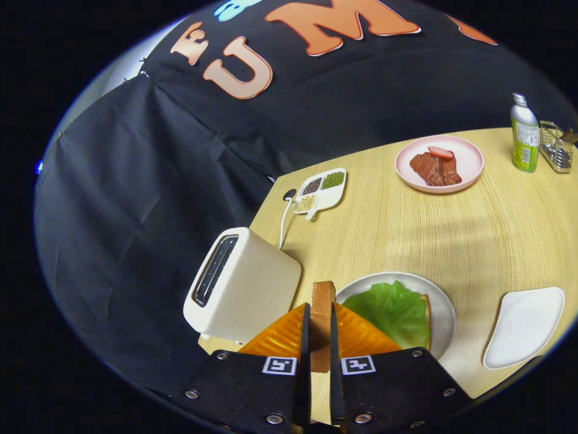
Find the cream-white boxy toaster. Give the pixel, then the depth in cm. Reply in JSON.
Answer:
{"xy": [240, 286], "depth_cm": 27.2}

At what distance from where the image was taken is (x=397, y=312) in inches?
7.60

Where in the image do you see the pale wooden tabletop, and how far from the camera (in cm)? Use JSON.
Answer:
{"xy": [471, 241], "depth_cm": 20.4}

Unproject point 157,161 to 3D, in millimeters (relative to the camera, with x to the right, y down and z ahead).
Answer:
(-670, -315, 791)

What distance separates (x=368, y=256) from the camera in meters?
0.321

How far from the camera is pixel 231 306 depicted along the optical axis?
0.254m

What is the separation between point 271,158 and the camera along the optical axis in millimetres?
999

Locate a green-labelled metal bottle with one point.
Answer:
(524, 135)

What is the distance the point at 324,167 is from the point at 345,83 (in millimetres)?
340

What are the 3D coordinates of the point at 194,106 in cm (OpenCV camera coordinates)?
(-53.8, -67.2, 80.8)

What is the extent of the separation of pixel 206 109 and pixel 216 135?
0.189 meters

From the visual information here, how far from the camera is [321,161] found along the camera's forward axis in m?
0.844

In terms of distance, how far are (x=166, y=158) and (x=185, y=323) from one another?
0.951 metres

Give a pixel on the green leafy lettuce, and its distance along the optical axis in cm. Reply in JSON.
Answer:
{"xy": [396, 310], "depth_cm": 19.6}

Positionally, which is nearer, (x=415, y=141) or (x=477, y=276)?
(x=477, y=276)

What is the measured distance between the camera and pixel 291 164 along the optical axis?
38.29 inches

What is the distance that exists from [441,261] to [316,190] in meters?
0.388

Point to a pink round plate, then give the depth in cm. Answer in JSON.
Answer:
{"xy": [468, 160], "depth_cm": 27.4}

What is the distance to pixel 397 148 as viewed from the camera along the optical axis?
471 millimetres

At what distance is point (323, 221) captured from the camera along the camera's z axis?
461 mm

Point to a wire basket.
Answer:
(556, 150)

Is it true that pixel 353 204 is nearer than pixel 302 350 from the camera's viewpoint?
No

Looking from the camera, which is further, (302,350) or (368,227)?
(368,227)
